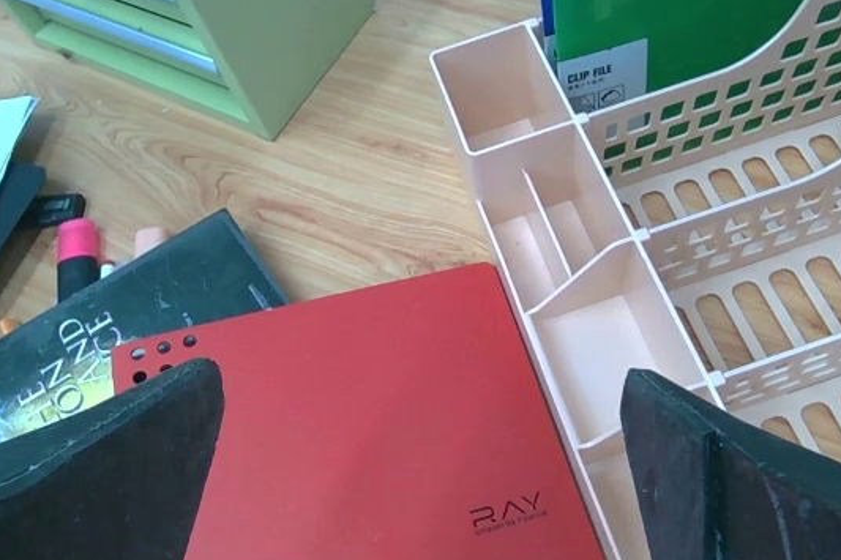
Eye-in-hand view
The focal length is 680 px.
From the hand's current position, the black book located at 37,377 is to the left.
Counting only the direction the gripper points, the red cover located at 395,559 is ahead of the jaw tips by 3 cm.
Along the gripper's pointing direction, the black book located at 37,377 lies ahead of the fingertips by 14 cm.
